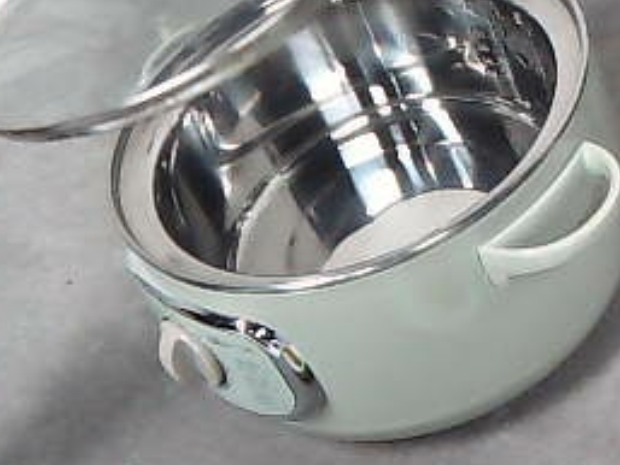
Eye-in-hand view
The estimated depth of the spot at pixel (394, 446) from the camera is 54.4 centimetres.
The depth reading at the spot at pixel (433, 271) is 44.6 centimetres.
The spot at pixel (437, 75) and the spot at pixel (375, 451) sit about 20.7 centimetres from each other.
